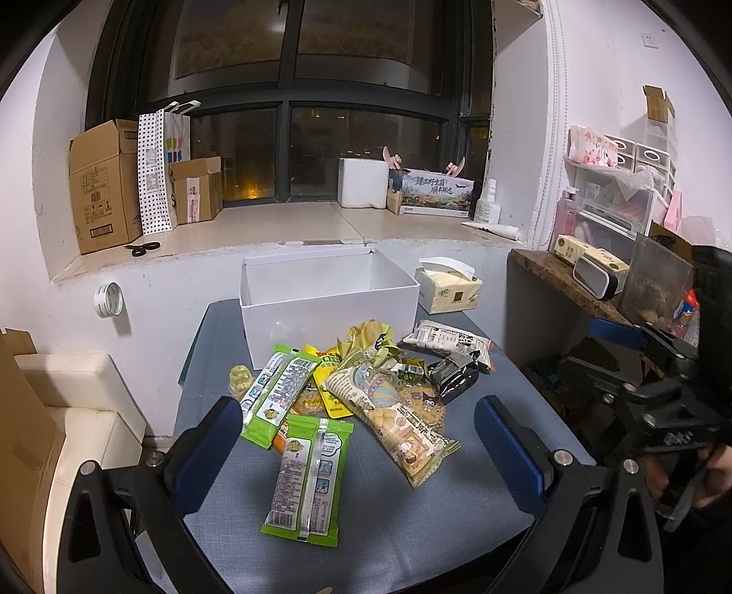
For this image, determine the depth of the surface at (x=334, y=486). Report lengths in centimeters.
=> Looks like 25.5 centimeters.
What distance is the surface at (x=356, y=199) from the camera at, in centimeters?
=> Its depth is about 93.5 centimeters.
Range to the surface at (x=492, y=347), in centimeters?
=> Approximately 51.8 centimeters.
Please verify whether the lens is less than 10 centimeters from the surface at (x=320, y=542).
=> No
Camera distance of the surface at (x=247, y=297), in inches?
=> 19.6 inches.
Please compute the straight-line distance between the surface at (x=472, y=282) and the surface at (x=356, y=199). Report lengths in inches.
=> My estimate is 21.6 inches.
